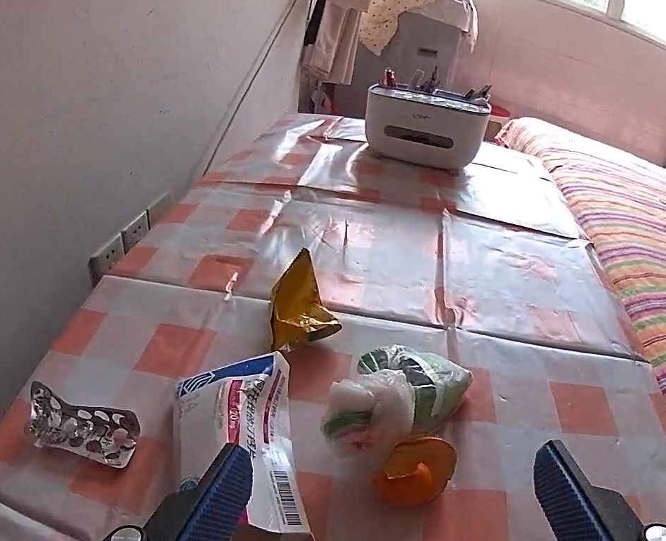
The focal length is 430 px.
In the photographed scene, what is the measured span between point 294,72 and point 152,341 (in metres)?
1.319

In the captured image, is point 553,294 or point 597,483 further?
point 553,294

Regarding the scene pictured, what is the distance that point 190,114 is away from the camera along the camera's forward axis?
846 millimetres

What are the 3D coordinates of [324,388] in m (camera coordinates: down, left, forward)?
(0.085, 0.007, 0.308)

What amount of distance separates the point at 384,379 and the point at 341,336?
4.65 inches

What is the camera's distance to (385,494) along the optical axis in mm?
219

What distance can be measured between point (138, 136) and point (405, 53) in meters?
1.518

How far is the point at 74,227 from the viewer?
1.888ft

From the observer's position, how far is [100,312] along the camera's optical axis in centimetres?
36.3

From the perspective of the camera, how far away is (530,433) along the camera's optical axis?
278mm

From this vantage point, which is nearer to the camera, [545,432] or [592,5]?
[545,432]

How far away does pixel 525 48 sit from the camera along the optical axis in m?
2.147

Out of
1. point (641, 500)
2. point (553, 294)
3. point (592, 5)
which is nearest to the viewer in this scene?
point (641, 500)

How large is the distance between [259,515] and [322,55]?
1.598 m

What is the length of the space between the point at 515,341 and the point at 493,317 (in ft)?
0.114

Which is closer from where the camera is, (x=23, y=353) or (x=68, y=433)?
(x=68, y=433)

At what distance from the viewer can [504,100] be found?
2355 millimetres

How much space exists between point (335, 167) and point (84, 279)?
438mm

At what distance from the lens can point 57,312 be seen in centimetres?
55.8

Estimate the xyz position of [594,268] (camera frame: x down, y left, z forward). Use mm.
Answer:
(-13, -339, 494)

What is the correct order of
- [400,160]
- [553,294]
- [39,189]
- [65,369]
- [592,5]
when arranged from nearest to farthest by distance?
[65,369] < [553,294] < [39,189] < [400,160] < [592,5]

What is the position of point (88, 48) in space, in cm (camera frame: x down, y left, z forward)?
(-33.3, 36.1, 49.5)

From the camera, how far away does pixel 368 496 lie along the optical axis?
236 mm
